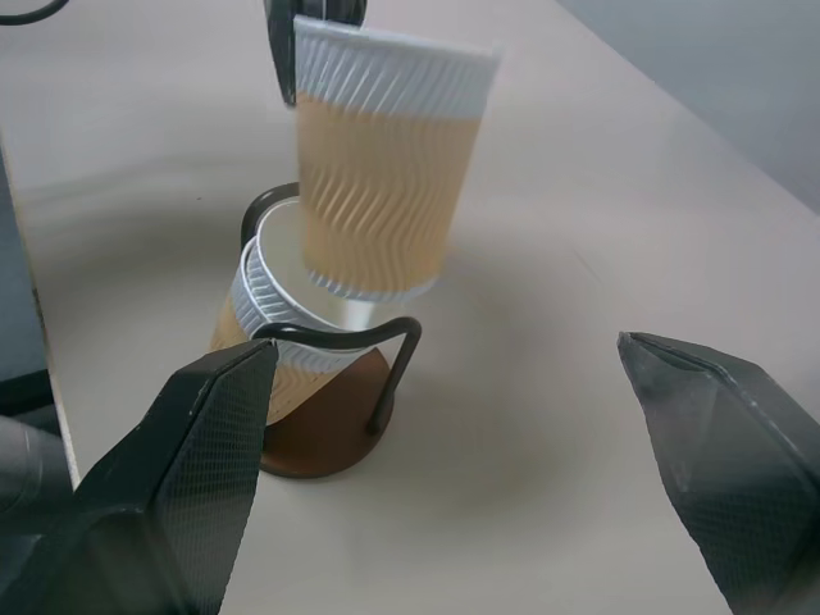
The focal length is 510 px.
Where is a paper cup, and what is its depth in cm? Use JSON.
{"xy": [391, 105], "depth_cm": 14.1}
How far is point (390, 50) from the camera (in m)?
0.132
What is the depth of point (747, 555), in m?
0.068
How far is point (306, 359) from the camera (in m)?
0.192
